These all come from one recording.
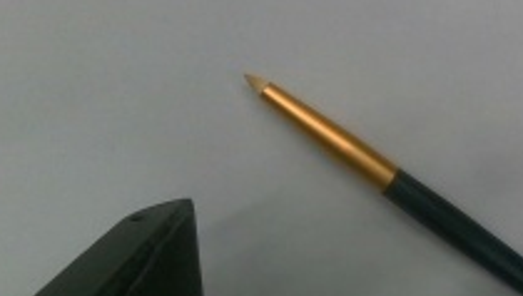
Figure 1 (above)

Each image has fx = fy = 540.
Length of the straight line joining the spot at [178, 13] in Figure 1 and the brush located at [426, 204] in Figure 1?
They're about 0.075 m apart.

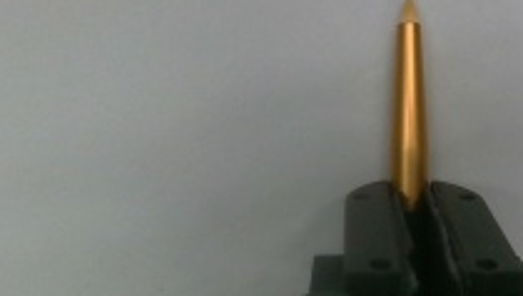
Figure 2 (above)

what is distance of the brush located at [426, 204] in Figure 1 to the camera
Its depth is about 0.128 m.

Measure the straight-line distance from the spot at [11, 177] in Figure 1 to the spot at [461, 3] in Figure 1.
Looks like 0.116 m.

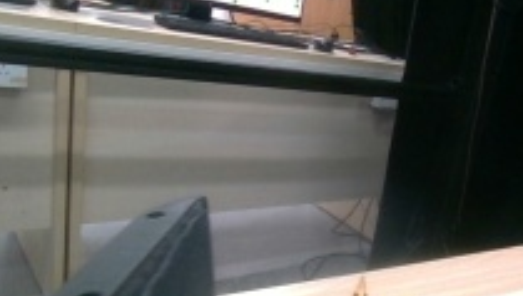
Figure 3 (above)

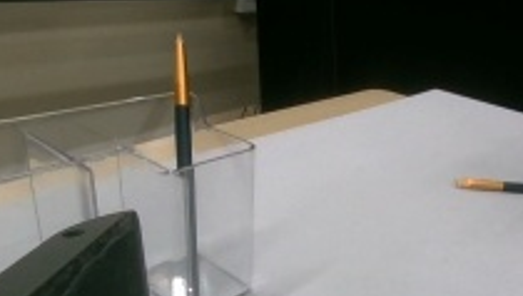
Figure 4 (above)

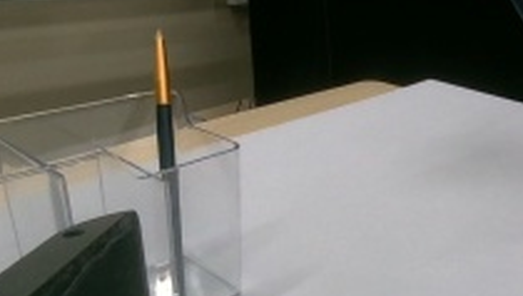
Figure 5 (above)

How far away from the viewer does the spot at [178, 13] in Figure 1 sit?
The camera is 0.136 m from the spot at [178, 13] in Figure 1.

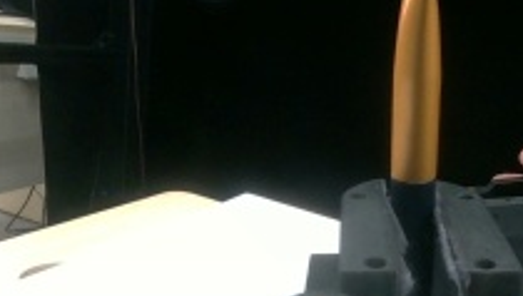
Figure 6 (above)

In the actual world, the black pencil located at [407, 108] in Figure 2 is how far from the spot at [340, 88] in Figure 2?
It comes to 0.014 m.

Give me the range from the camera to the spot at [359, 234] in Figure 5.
The camera is 0.353 m from the spot at [359, 234] in Figure 5.

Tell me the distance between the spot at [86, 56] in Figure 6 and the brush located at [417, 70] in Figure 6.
Roughly 1.408 m.

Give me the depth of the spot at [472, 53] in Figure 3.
Its depth is about 1.412 m.

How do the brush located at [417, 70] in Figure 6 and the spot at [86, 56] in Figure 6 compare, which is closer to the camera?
The brush located at [417, 70] in Figure 6 is in front.

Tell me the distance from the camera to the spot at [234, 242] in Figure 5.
That's 0.278 m.

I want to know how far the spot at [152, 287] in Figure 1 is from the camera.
Depth: 0.079 m.

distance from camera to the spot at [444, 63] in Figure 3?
About 1.398 m.

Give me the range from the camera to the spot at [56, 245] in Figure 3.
Its depth is about 1.457 m.

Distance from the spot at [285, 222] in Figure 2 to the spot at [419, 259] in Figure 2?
About 0.031 m apart.

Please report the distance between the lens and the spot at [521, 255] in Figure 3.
About 0.585 m from the camera.

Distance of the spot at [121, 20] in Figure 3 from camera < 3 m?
yes

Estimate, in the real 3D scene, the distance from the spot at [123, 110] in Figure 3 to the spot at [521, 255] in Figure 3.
Looks like 1.087 m.

